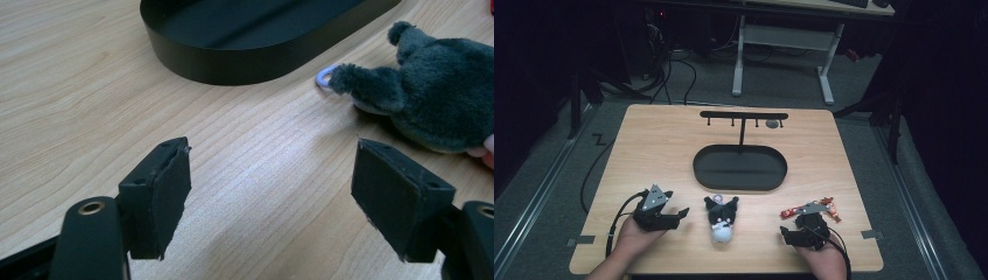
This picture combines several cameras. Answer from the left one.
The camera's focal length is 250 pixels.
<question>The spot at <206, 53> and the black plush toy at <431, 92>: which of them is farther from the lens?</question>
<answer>the spot at <206, 53></answer>
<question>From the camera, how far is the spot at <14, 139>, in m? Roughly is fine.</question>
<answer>0.16 m</answer>
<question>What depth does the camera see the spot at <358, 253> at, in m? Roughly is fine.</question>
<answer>0.12 m</answer>
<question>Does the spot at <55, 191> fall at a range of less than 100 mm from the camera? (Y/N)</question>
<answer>N</answer>
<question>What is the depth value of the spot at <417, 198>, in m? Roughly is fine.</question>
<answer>0.07 m</answer>
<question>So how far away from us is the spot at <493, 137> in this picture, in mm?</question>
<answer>122 mm</answer>
